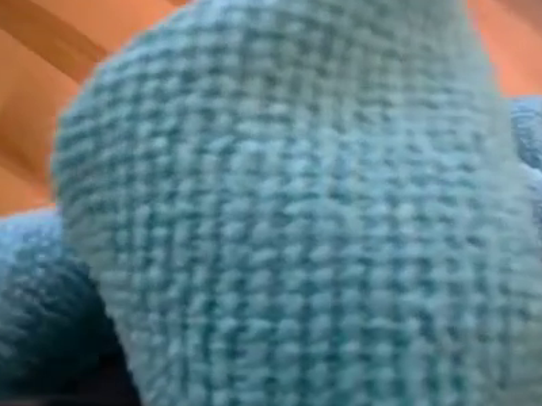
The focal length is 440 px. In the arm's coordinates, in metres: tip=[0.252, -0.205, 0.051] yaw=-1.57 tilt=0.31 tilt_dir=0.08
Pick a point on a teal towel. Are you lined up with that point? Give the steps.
Teal towel: pixel (319, 230)
Going straight down, the gripper lands at: (299, 307)
Error right in the picture ≈ -0.002 m
Error up in the picture ≈ 0.022 m
Picture right, in the arm's axes = (cos(yaw), sin(yaw)) = (cos(-1.57), sin(-1.57)) = (0.001, -1.000)
Picture up, in the arm's axes = (-sin(yaw), cos(yaw)) = (1.000, 0.001)
Move = error right × picture right + error up × picture up = -0.002 × (0.001, -1.000) + 0.022 × (1.000, 0.001) = (0.022, 0.002) m
Goal = tip + move = (0.252, -0.205) + (0.022, 0.002) = (0.274, -0.203) m
Distance to move = √(0.022² + 0.002²) = 0.022 m
Lined up (within 0.02 m)? 0.022 ≥ 0.02, so no
